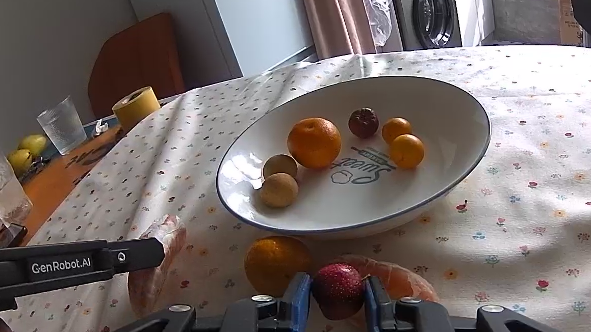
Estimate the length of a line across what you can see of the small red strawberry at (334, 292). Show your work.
True size: about 1.8 cm
Endpoints: (316, 302), (362, 279)
Size in the image = sqrt((362 - 316)^2 + (302 - 279)^2) = 51 px
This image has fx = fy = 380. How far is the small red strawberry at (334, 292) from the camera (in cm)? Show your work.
Depth = focal length * true size / size in the image = 380 * 1.8 / 51 = 13.4 cm
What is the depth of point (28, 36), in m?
0.914
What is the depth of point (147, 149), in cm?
47.8
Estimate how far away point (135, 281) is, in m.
0.212
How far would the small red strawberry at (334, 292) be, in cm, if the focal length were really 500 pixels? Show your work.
Depth = focal length * true size / size in the image = 500 * 1.8 / 51 = 17.6 cm
